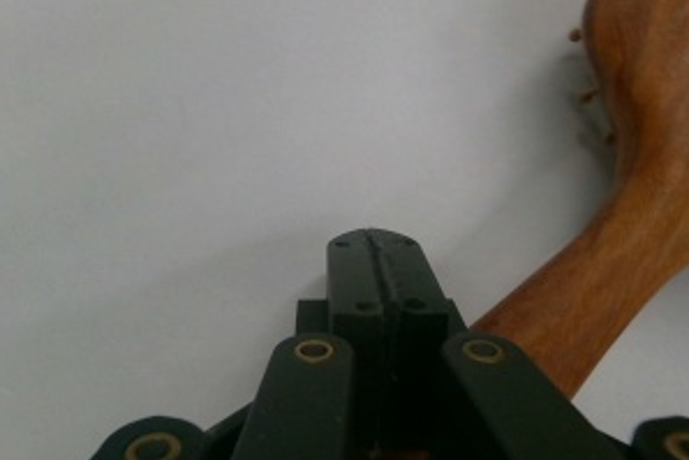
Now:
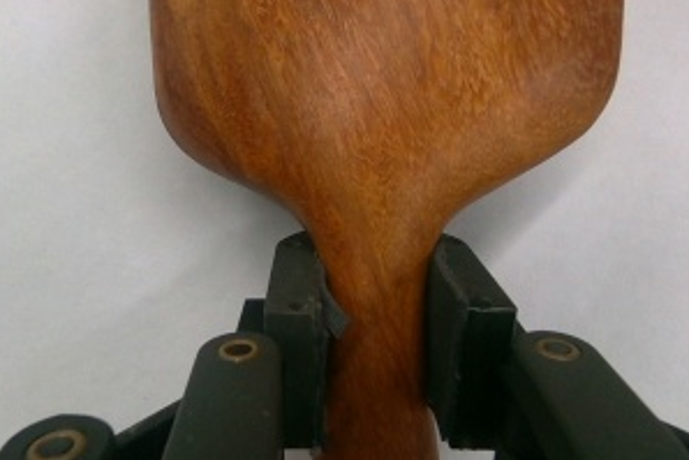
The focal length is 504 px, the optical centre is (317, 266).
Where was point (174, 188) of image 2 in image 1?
[486, 167]
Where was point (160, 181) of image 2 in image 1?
[474, 158]
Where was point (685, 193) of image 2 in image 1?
out of view
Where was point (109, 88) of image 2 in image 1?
[434, 60]
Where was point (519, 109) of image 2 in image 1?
out of view
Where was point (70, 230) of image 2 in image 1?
[384, 184]
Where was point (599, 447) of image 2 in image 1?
on the gripper
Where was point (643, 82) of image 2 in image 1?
out of view
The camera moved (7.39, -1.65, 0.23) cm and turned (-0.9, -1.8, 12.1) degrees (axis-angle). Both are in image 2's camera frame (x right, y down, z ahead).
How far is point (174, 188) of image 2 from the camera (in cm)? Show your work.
Match in image 1: (486, 167)
Lens distortion: small
Corrected for the turn = (486, 167) rotated by (0.9, 1.8, -12.1) degrees = (479, 122)
Parallax in x = 479 - 174 = 305 px
Pixels from centre = 479 - 317 = 162 px
Depth = (focal length * move right - pixels from centre * move ahead) / parallax = (504 * 7.39 - 162 * 0.23) / 305 = (3724.56 - 37.26) / 305 = 3687.3 / 305 = 12.1 cm
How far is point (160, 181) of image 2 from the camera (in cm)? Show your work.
Match in image 1: (474, 158)
Lens distortion: small
Corrected for the turn = (474, 158) rotated by (0.9, 1.8, -12.1) degrees = (465, 116)
Parallax in x = 465 - 160 = 305 px
Pixels from centre = 465 - 317 = 148 px
Depth = (focal length * move right - pixels from centre * move ahead) / parallax = (504 * 7.39 - 148 * 0.23) / 305 = (3724.56 - 34.04) / 305 = 3690.52 / 305 = 12.1 cm
